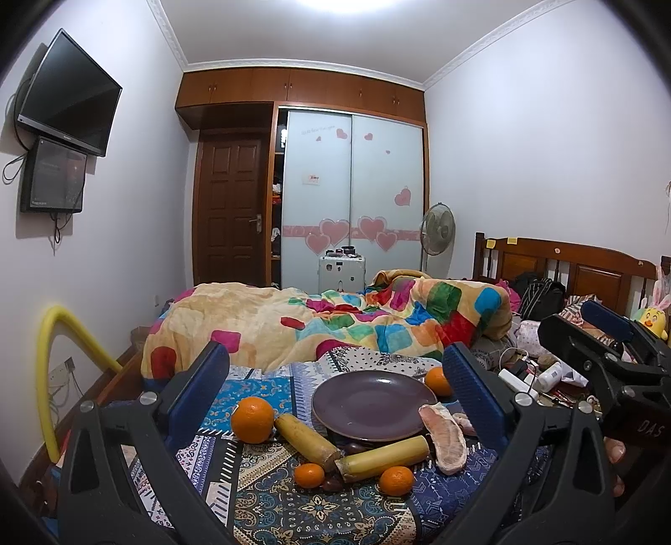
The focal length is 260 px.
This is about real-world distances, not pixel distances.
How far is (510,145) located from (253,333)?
6.129ft

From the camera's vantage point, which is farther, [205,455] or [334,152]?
[334,152]

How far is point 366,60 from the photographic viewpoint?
1.88m

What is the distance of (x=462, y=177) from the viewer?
1.89 meters

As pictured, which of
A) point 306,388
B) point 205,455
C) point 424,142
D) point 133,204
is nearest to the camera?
point 205,455

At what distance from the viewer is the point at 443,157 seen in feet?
6.92

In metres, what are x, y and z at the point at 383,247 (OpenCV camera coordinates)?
(0.439, -0.211, 2.404)

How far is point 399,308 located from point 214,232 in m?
2.32

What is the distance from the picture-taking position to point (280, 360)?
2.079 ft

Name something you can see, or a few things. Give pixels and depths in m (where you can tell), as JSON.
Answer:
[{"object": "yellow foam tube", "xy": [43, 377]}, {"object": "empty purple plate", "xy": [373, 405], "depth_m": 0.371}, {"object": "colourful quilt", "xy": [336, 323], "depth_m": 0.892}]

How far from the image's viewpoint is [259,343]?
677 millimetres

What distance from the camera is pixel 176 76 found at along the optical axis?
5.104 ft

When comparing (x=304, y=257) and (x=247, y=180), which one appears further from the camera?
(x=247, y=180)

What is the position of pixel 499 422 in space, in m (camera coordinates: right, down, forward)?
(0.052, 0.049, 0.059)

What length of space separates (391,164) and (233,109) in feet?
5.43

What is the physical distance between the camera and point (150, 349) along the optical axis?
61.5cm

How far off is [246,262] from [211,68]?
2.17 m

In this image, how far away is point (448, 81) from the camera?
5.955 feet
